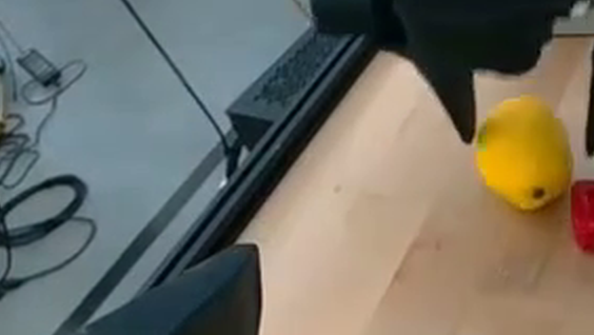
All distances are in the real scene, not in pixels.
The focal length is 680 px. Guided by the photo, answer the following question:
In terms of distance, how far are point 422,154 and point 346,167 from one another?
51 millimetres

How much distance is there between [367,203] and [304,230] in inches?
1.63

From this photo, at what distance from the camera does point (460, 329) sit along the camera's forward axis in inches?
12.68

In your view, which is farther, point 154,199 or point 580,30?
point 154,199

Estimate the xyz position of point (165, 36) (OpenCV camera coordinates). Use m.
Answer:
(-0.534, -0.543, 2.945)

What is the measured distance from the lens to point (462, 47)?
24.8 cm

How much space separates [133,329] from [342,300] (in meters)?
0.29

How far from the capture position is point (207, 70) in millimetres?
2572

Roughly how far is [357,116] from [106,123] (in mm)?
2167

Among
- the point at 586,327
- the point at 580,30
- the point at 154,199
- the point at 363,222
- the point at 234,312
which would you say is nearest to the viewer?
the point at 234,312

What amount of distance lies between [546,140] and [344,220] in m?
0.13

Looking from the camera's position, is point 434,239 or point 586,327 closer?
point 586,327

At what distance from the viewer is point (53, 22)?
3.47 meters

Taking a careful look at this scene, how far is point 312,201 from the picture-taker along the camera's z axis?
43.2cm

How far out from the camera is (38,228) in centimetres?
212.5

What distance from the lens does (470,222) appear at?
370 millimetres

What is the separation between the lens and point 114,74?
9.267 feet

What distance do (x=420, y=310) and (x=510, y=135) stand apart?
0.10 meters

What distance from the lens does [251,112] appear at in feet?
3.54

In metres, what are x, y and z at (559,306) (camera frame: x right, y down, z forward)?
(0.124, 0.066, 0.309)

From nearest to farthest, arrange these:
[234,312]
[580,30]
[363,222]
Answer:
1. [234,312]
2. [363,222]
3. [580,30]

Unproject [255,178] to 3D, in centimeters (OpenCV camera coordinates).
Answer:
(-2.5, 0.7, 44.8)

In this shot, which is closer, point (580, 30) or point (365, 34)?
point (365, 34)
